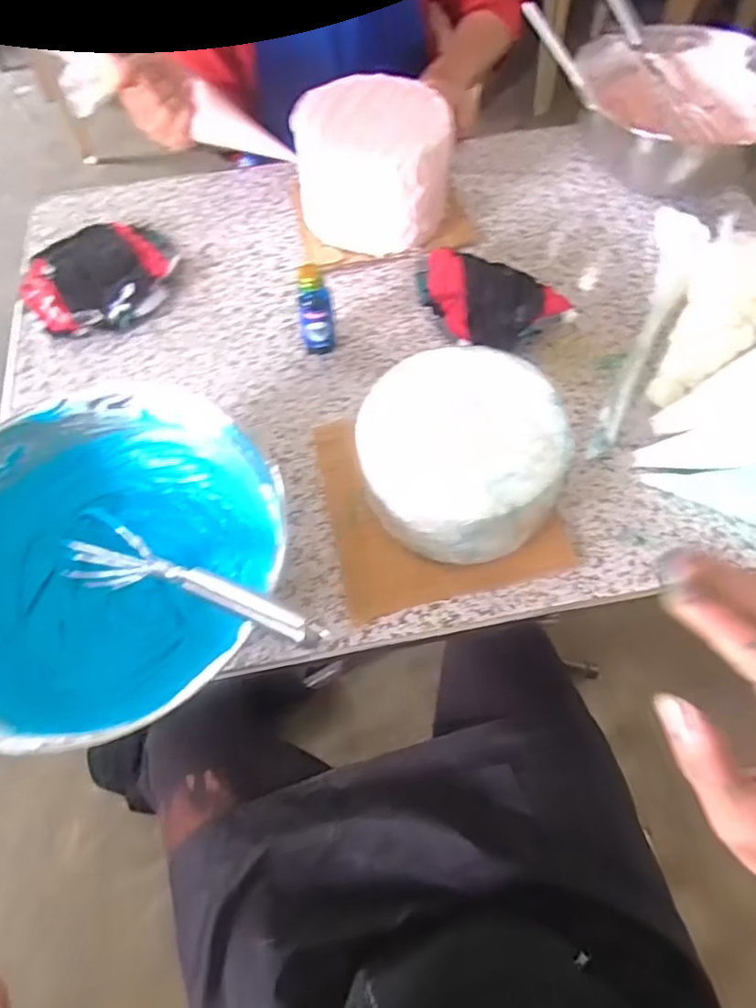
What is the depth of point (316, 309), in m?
0.527
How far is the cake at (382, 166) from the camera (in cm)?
61.2
